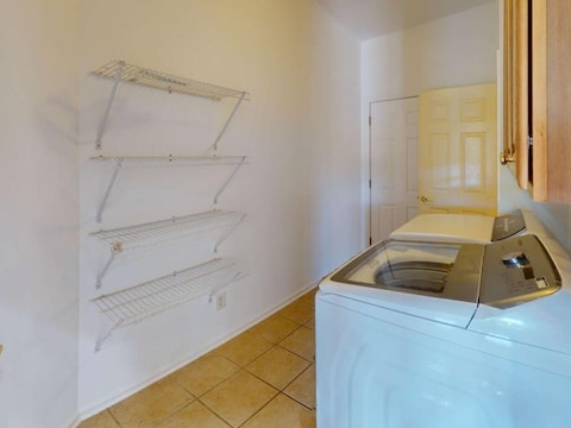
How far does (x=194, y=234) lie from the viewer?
2.10 m

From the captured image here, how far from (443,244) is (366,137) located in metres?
2.90

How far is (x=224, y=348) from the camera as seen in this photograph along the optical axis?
2.25m

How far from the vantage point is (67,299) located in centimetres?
149

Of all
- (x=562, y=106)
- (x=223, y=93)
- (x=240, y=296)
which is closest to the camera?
(x=562, y=106)

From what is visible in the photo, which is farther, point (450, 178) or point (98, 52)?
point (450, 178)

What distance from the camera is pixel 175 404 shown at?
5.64 ft

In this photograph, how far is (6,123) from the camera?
1.19m

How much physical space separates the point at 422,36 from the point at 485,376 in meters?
3.88

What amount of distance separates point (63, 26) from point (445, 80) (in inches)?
137

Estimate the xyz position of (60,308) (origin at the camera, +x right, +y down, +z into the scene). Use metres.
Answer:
(-1.02, 0.43, 1.45)

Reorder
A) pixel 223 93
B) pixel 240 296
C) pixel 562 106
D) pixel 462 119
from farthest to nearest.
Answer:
pixel 462 119 → pixel 240 296 → pixel 223 93 → pixel 562 106

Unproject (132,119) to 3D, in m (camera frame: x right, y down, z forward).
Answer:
(-0.83, -0.51, 1.73)

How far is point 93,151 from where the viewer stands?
1578 mm

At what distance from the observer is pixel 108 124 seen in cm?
163

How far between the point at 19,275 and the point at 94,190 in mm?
491

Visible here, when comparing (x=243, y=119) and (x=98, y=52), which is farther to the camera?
(x=243, y=119)

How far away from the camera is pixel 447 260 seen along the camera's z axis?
131 centimetres

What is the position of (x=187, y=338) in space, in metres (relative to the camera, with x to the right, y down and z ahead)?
(-0.64, 0.81, 2.07)

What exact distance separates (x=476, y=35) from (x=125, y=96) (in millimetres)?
3451

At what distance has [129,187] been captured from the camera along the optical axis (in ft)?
5.66

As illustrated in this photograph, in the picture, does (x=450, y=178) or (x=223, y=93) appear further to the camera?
(x=450, y=178)

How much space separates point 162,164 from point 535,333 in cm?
184
